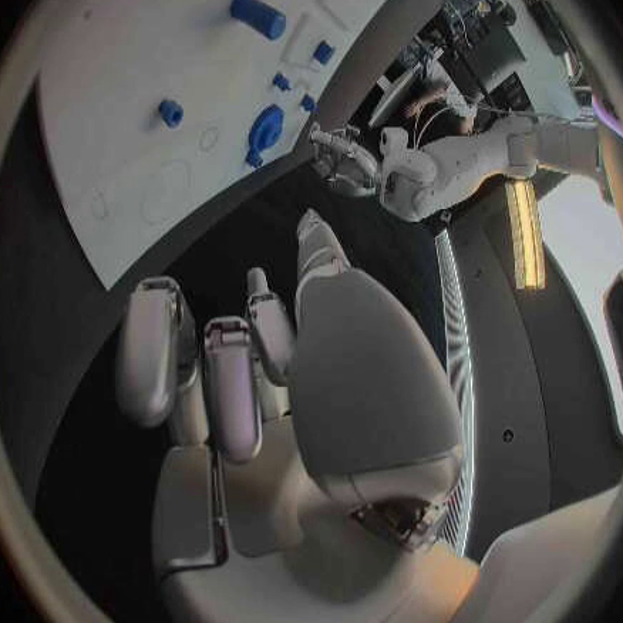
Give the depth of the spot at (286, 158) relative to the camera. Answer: 40.7 centimeters.
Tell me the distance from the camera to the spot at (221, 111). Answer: 13.3 centimeters.
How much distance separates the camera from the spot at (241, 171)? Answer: 25.4 centimeters.
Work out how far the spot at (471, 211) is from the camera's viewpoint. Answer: 207.0 centimeters.
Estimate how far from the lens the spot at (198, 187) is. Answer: 18.8 centimeters.
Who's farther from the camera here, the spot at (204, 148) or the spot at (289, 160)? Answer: The spot at (289, 160).
